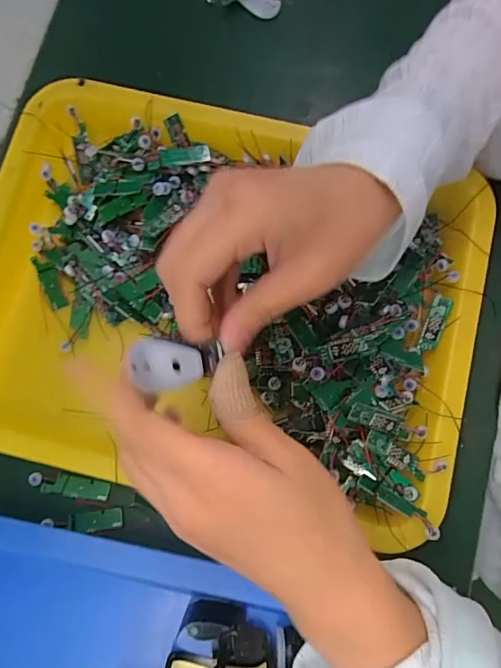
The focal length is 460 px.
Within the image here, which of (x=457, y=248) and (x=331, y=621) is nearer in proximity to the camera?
(x=331, y=621)

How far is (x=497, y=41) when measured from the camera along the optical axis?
27.1 centimetres

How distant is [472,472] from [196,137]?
0.983ft

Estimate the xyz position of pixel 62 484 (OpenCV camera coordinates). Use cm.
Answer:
(-12.5, 10.2, 28.8)

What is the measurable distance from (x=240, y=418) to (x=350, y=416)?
0.349 ft

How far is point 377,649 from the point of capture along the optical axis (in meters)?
0.17

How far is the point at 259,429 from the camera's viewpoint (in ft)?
0.61

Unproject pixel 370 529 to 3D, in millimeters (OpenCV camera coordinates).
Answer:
(71, 120, 265)

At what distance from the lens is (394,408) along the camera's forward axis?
0.28 meters

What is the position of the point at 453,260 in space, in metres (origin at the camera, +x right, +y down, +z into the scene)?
(0.133, -0.045, 0.316)

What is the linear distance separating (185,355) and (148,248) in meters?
0.16

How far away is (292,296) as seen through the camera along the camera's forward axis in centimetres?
20.2

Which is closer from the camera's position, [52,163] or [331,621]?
[331,621]

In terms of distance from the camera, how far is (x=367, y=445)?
270mm

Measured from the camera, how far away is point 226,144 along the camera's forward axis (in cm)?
34.3

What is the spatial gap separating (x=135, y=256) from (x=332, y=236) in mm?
173

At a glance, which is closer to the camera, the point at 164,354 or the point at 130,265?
the point at 164,354

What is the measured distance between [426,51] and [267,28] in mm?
181

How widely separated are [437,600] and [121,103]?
1.189 ft

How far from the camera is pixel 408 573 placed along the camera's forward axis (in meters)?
0.21

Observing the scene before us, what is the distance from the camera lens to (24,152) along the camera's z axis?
12.76 inches
